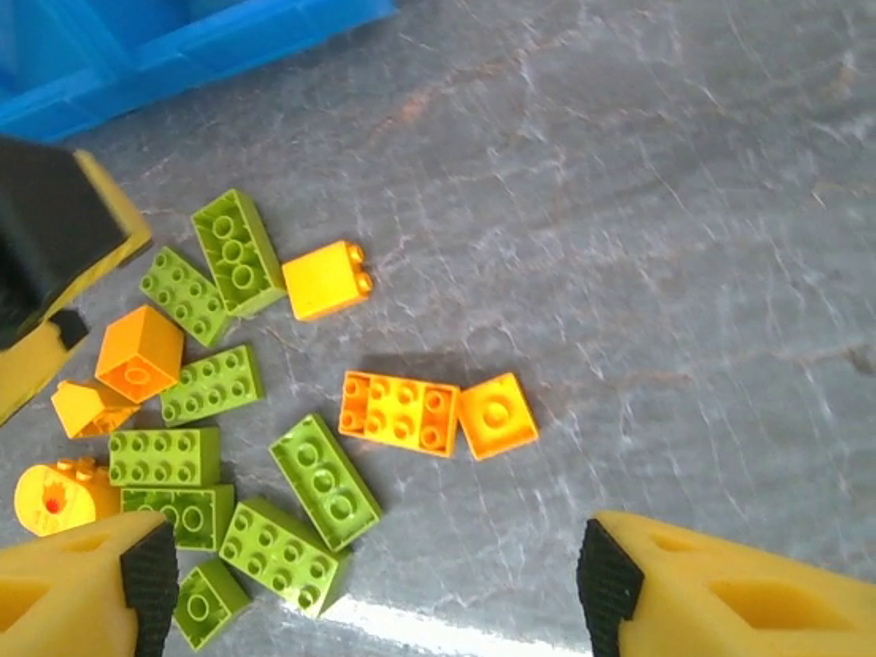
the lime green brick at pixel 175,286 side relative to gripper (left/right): left
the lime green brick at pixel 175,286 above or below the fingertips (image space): above
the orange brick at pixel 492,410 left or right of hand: right
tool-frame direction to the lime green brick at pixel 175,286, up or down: down
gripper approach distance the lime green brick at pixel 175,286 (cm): 26.7
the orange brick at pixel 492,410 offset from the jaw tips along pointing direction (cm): 17.2
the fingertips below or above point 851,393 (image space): below
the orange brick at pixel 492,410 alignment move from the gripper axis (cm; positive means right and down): [5.5, 9.9]
